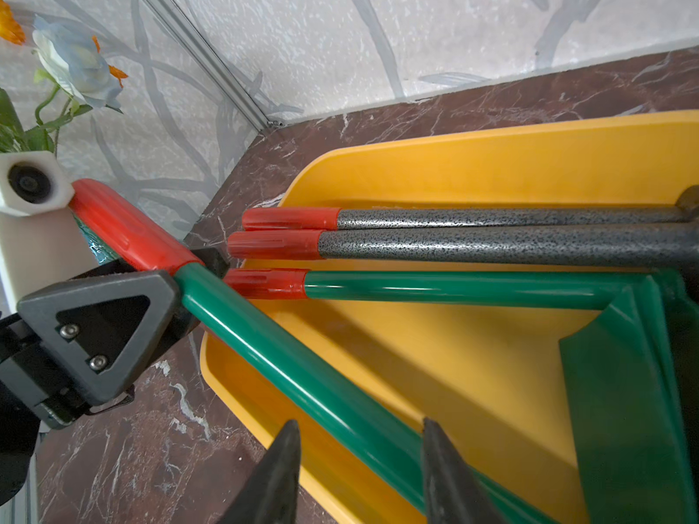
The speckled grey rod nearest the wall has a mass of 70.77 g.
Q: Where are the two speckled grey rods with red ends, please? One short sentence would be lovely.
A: They are lying in the yellow bin, next to a green rod.
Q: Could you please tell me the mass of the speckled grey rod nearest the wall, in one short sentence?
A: Its mass is 70.77 g.
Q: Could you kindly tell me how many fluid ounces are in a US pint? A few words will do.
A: 16 US fluid ounces
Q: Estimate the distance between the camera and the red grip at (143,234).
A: 7.0 inches.
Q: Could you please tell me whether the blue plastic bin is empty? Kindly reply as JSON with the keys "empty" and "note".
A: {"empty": false, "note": "The plastic bin is yellow, not blue, and it has long-handled items in it."}
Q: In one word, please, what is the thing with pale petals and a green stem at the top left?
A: Flower
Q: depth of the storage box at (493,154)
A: 9.0 inches.
